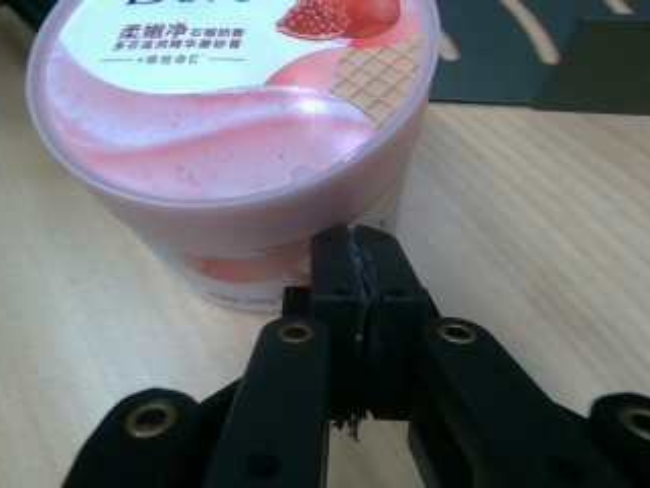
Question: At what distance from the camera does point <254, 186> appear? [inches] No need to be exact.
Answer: 3 inches

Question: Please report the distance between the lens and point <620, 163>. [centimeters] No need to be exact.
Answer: 16 centimeters

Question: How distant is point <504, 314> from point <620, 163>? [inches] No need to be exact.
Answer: 3 inches

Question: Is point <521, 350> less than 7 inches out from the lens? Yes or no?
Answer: yes

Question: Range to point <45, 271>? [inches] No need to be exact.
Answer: 6 inches

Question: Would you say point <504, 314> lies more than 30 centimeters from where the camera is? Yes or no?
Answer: no

